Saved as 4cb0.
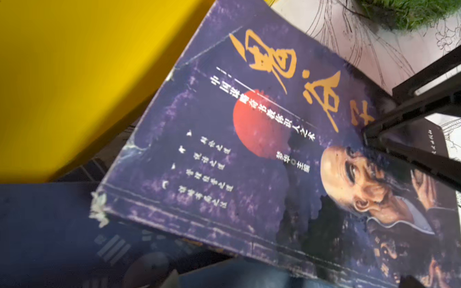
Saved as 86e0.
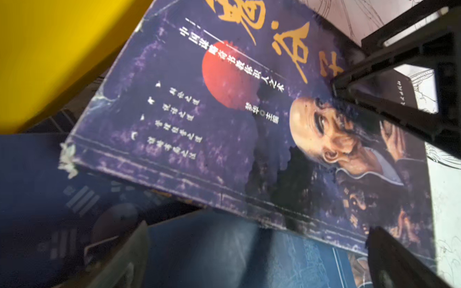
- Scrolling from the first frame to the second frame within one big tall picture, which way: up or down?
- down
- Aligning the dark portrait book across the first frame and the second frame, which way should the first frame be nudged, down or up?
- up
